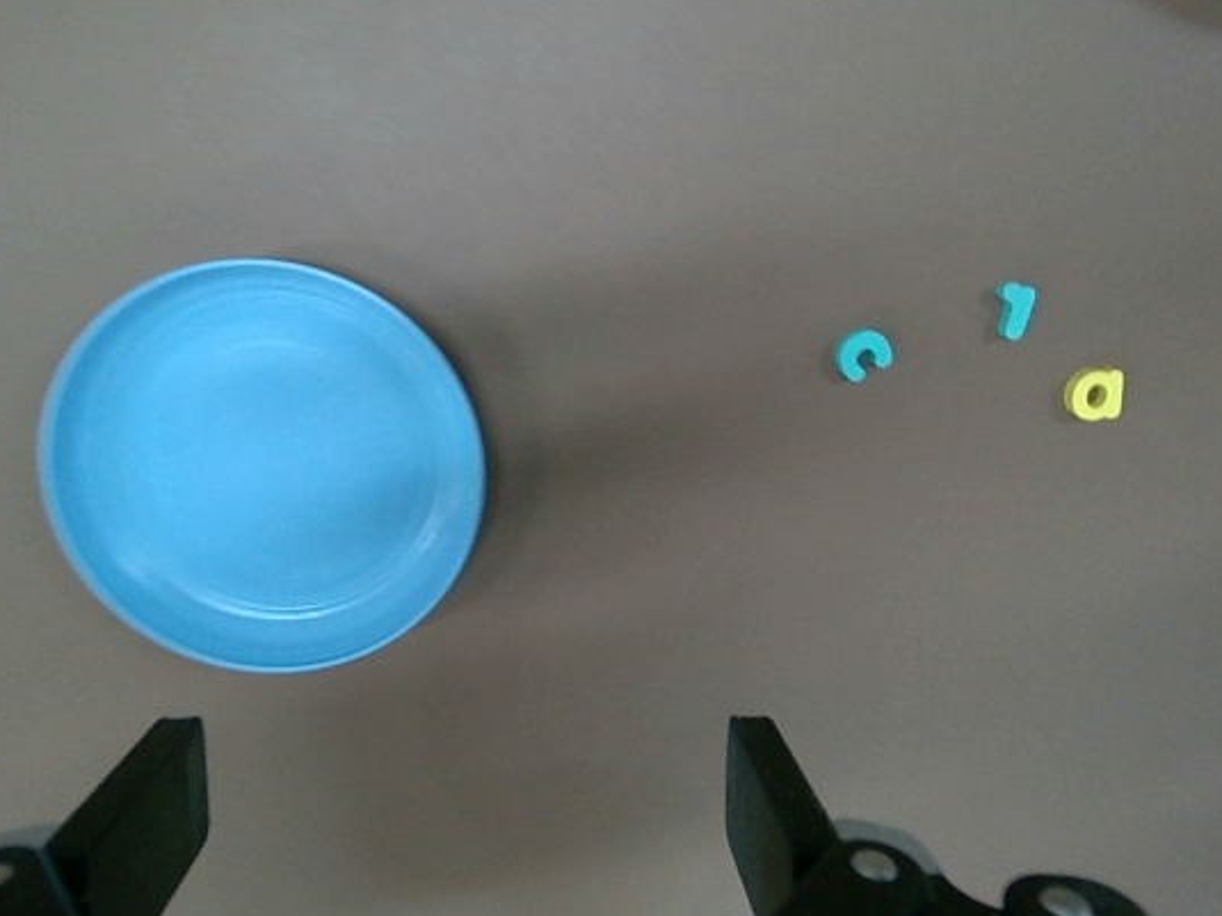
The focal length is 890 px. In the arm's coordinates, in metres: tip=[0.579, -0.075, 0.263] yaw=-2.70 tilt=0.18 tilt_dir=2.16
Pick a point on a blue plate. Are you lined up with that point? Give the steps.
Blue plate: at (261, 446)
Where the gripper would land: (487, 383)
Offset right in the image: about -0.108 m
Offset up in the image: about -0.027 m
Image right, in the arm's axes = (cos(yaw), sin(yaw)) = (cos(-2.70), sin(-2.70)) = (-0.904, -0.427)
Image up, in the arm's axes = (-sin(yaw), cos(yaw)) = (0.427, -0.904)
Move = offset right * image right + offset up * image up = -0.108 * (-0.904, -0.427) + (-0.027) * (0.427, -0.904) = (0.086, 0.071) m
Goal = tip + move = (0.579, -0.075) + (0.086, 0.071) = (0.665, -0.004) m
Length of the move = sqrt(0.086^2 + 0.071^2) = 0.112 m
Lined up (within 0.02 m)? 0.112 >= 0.02, so no
